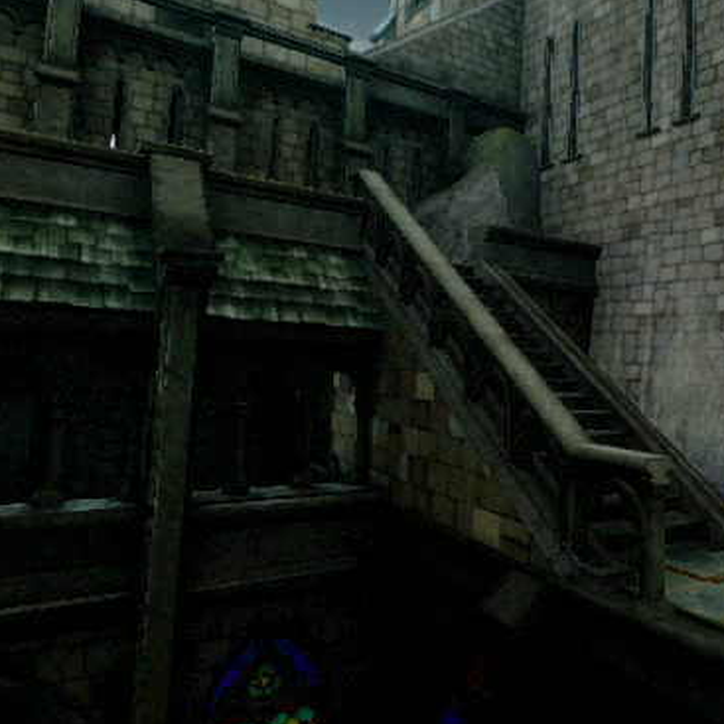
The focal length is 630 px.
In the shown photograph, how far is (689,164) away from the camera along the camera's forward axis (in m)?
11.5

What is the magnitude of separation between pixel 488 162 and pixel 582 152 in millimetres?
2339

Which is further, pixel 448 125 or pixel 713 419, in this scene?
pixel 448 125

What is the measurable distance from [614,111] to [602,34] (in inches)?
80.7

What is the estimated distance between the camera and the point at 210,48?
12542 millimetres

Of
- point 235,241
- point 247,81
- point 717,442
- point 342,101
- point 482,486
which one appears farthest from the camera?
point 342,101

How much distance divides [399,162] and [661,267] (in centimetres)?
654

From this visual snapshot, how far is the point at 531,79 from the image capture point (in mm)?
15976

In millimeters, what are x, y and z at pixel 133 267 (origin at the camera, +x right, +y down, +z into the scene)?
(-2930, -1283, 8580)

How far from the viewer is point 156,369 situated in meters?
8.60

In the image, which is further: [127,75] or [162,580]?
[127,75]

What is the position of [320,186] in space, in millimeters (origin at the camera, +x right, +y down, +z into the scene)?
(-862, -3950, 13934)

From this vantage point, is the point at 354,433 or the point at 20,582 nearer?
the point at 20,582

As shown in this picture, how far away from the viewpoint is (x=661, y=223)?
11.9 meters

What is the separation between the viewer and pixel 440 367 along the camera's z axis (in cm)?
842

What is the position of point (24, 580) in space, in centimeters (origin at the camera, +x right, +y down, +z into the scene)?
(-372, 240, 786)

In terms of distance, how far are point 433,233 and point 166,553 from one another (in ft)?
30.6

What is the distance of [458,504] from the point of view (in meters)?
7.78

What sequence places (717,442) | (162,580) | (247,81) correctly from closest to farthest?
(162,580), (717,442), (247,81)

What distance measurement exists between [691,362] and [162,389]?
8.92m

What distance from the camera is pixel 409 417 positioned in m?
8.92

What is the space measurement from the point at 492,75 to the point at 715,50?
239 inches

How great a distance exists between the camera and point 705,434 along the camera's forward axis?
10.6 metres
